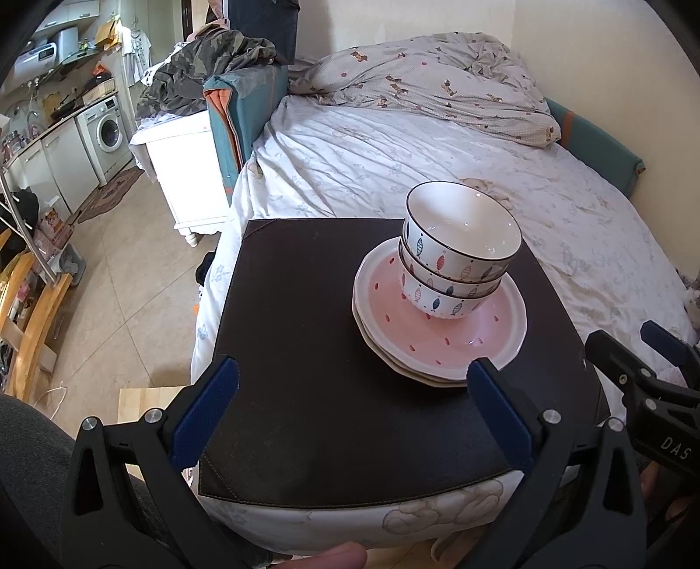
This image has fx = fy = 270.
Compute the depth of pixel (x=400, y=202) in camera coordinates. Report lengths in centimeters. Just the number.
46.7
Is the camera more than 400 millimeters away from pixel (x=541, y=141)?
Yes
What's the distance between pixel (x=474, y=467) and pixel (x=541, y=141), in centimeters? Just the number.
116.9
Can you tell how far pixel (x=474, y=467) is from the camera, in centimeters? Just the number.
19.0
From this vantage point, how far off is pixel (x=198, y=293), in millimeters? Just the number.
861
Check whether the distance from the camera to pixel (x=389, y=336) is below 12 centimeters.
No
